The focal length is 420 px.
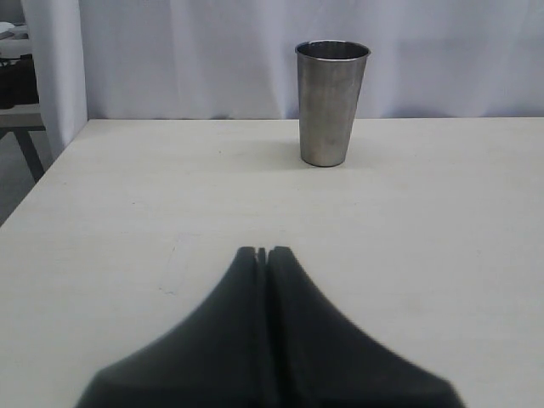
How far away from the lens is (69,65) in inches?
23.25

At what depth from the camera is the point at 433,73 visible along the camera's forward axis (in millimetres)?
660

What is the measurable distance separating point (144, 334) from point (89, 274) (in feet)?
0.300

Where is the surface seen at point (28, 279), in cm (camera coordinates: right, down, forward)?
(-21.5, 8.4, 37.7)

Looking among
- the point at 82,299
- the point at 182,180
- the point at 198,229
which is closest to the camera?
the point at 82,299

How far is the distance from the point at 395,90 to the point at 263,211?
0.345 m

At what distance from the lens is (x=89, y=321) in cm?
33.7

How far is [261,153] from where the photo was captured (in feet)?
1.909

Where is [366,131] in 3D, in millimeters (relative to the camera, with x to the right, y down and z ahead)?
(149, -83, 646)

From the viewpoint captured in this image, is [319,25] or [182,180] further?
[319,25]

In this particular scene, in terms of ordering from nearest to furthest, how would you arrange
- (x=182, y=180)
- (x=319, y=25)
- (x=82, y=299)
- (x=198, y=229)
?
(x=82, y=299)
(x=198, y=229)
(x=182, y=180)
(x=319, y=25)

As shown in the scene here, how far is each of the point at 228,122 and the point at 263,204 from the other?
0.235 meters

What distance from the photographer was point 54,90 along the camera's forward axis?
1.953 feet

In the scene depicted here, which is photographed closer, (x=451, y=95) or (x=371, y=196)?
(x=371, y=196)

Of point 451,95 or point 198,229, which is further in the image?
point 451,95

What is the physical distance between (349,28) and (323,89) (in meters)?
0.182

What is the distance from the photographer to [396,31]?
2.042 ft

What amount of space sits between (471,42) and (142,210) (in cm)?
53.4

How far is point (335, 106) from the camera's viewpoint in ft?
1.636

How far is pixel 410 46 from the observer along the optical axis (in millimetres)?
636

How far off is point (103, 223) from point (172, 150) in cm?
17.3

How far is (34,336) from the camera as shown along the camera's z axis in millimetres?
326

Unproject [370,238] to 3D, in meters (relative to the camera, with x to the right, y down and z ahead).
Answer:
(0.101, 0.054, 0.426)
